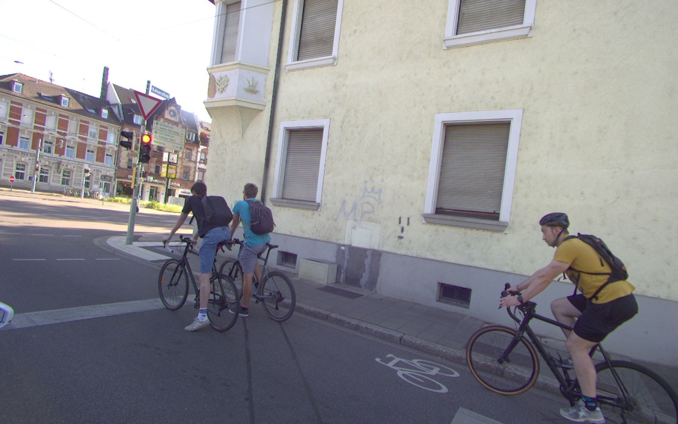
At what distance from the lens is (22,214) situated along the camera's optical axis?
1435cm

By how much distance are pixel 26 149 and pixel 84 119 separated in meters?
8.21

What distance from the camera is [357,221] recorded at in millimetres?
7621

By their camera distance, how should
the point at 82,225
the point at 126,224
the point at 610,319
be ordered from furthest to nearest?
the point at 126,224 → the point at 82,225 → the point at 610,319

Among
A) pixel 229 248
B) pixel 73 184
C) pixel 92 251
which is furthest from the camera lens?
pixel 73 184

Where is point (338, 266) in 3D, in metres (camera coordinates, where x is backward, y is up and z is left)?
(-7.68, -0.96, 0.04)

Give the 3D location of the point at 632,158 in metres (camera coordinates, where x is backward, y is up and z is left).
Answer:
(-5.27, 0.92, -4.41)

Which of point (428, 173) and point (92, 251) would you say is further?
point (92, 251)

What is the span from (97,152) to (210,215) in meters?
60.0

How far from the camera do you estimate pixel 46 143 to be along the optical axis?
156 feet

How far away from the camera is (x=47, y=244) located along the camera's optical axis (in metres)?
8.58

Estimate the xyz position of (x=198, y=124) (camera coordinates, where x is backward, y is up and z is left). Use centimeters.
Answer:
(-6767, 1818, 2756)

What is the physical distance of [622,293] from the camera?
288 cm

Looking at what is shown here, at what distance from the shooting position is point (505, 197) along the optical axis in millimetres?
6104

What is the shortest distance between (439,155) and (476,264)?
6.83 ft

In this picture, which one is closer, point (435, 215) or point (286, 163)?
point (435, 215)

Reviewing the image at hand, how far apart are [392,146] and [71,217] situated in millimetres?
15696

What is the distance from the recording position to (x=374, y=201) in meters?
7.45

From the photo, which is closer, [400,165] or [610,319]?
[610,319]

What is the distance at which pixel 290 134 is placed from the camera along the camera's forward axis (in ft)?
29.3

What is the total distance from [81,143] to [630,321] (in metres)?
63.0

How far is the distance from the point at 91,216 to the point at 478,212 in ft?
62.7

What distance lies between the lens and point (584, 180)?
219 inches
